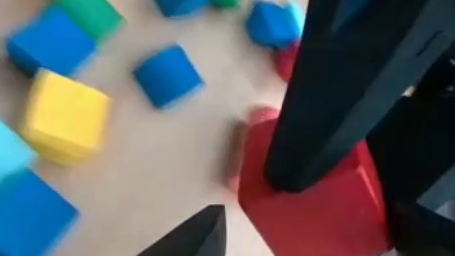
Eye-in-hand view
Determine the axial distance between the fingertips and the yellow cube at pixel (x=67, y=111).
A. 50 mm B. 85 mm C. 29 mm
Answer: B.
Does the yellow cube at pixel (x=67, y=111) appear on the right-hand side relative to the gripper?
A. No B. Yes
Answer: A.
